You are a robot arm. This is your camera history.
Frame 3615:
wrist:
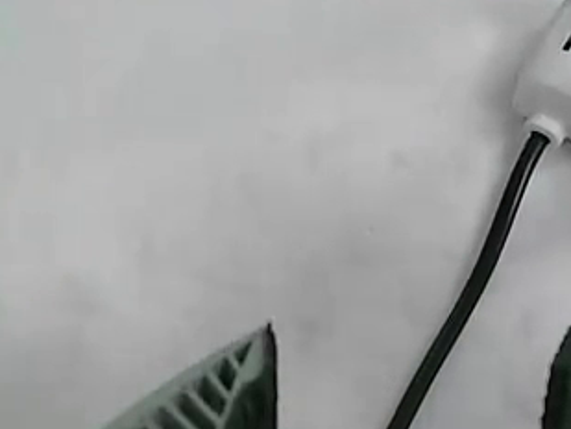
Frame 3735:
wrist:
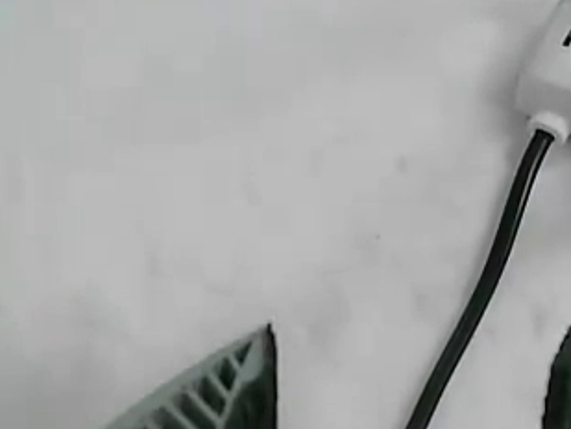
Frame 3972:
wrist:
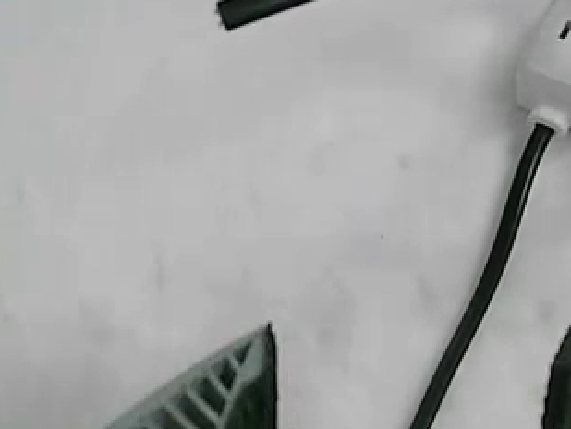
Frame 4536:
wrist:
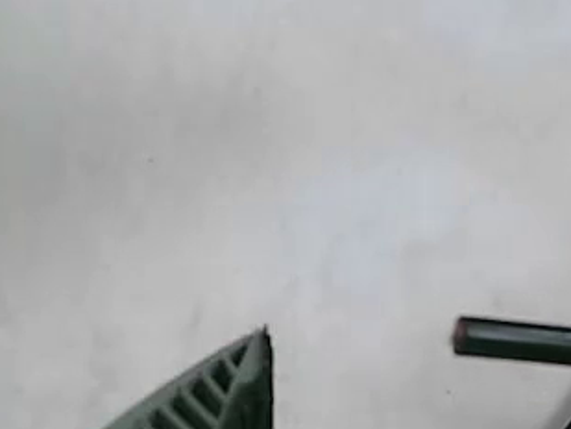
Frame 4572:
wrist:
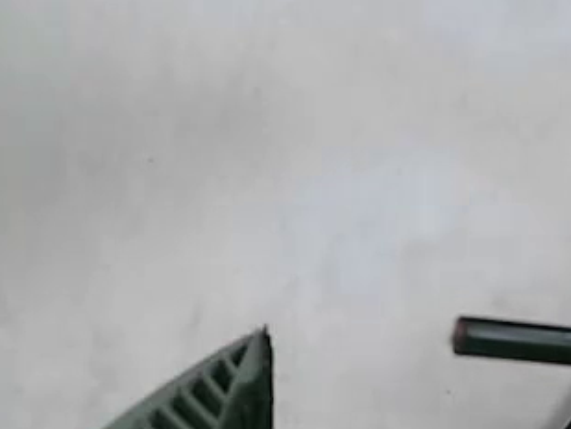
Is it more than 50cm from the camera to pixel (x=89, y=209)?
no
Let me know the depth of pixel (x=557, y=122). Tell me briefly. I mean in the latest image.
The depth of pixel (x=557, y=122) is 23cm.
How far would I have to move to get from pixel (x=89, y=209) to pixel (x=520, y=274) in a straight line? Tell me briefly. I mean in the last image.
The 3D distance between pixel (x=89, y=209) and pixel (x=520, y=274) comes to 11cm.
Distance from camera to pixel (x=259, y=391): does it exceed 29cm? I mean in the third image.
no
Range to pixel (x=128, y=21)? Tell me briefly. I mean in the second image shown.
Pixel (x=128, y=21) has a depth from the camera of 30cm.
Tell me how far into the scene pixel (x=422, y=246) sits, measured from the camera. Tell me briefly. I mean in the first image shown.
Pixel (x=422, y=246) has a depth from the camera of 24cm.
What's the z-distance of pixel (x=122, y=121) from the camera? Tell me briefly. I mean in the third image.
The camera sees pixel (x=122, y=121) at a depth of 28cm.
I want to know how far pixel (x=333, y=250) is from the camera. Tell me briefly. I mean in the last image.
Relative to the camera, pixel (x=333, y=250) sits at a depth of 22cm.
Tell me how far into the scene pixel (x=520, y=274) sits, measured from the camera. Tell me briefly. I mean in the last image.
The distance from the camera to pixel (x=520, y=274) is 22cm.
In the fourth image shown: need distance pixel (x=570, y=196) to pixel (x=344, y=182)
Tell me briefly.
Taking depth into account, pixel (x=570, y=196) and pixel (x=344, y=182) are 6cm apart.
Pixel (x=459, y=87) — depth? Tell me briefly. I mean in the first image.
Looking through the camera, pixel (x=459, y=87) is about 27cm away.
